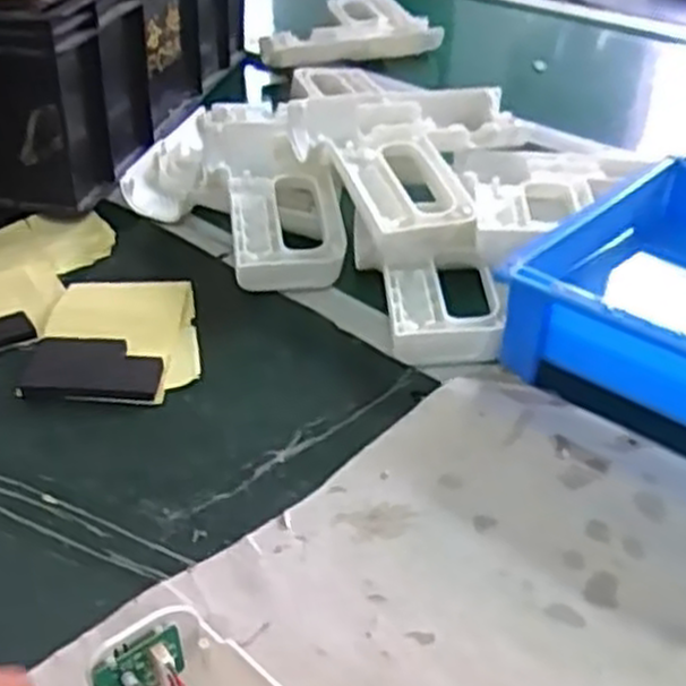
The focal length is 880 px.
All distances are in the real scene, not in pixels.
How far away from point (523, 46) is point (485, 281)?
84.9 centimetres

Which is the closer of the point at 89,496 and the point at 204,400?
the point at 89,496

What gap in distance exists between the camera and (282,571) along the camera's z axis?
1.505ft

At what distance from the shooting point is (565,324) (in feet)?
1.84

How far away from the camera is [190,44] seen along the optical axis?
1000mm

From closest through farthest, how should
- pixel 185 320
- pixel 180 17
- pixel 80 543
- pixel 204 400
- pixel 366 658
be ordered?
pixel 366 658 < pixel 80 543 < pixel 204 400 < pixel 185 320 < pixel 180 17

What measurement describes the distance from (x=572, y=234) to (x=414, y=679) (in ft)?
1.07

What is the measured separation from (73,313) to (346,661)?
36.4 cm

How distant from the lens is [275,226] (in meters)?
0.71

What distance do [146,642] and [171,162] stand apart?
0.57 m

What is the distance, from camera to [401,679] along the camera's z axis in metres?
0.41

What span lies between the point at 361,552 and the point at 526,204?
0.36 meters

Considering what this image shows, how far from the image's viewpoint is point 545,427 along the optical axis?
548 millimetres

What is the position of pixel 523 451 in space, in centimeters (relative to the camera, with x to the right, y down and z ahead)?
(10.4, 6.6, 53.5)

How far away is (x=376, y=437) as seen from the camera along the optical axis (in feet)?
1.79

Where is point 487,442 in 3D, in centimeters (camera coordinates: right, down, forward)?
(8.4, 6.2, 54.0)

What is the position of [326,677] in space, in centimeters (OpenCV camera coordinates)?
(-0.8, 15.9, 40.3)

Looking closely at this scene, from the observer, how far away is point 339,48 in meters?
1.08

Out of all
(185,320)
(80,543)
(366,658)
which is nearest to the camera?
(366,658)

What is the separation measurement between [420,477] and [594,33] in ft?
3.58

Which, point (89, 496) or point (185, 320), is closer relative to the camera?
point (89, 496)

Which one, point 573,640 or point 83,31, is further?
point 83,31

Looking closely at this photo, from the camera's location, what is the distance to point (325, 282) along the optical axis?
683 millimetres
